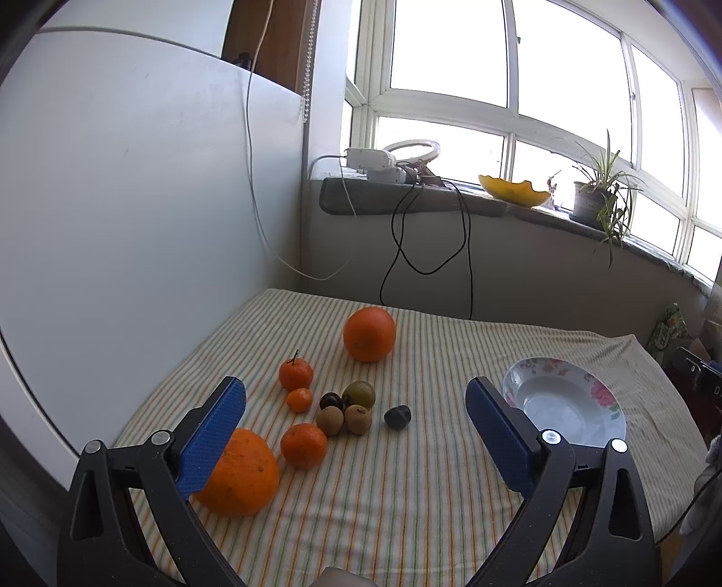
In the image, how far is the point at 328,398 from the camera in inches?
10.26

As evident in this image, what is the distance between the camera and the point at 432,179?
596 mm

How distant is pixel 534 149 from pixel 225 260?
1.44 m

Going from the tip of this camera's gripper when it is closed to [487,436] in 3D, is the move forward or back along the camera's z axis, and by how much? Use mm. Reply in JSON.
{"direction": "back", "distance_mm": 48}

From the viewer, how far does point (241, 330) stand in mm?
375

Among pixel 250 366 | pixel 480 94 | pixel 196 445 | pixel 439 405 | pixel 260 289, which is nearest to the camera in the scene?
pixel 196 445

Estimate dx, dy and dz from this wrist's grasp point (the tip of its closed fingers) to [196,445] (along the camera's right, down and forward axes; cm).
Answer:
(-4.8, 0.9, -6.6)

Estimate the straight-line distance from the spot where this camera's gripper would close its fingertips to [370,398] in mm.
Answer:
146

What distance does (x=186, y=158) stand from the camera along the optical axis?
24.7 cm

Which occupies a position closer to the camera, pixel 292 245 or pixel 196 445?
pixel 196 445

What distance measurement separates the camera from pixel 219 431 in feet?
0.27

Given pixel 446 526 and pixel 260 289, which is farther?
pixel 260 289

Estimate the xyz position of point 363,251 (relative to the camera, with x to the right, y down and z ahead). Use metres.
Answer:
(0.017, -0.110, 0.618)

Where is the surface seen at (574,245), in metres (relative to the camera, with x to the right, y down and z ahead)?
(0.527, -0.132, 0.508)

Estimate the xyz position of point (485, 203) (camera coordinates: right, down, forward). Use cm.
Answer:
(27.9, -20.8, 52.6)

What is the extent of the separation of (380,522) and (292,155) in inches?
24.03

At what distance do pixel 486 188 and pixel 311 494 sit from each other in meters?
0.70

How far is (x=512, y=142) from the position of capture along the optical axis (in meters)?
1.02

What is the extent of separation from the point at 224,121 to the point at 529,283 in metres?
0.69

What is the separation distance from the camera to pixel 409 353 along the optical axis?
35.5 centimetres

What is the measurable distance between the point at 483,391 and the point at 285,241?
0.54 m

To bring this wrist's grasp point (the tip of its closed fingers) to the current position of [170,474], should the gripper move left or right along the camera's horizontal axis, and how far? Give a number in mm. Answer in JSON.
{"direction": "left", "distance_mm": 47}

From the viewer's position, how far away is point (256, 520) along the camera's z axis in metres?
0.15

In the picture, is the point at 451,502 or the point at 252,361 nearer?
the point at 451,502

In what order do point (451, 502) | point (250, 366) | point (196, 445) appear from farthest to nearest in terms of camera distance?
point (250, 366)
point (451, 502)
point (196, 445)

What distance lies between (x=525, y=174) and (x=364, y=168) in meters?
1.01

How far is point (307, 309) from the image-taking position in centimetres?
44.4
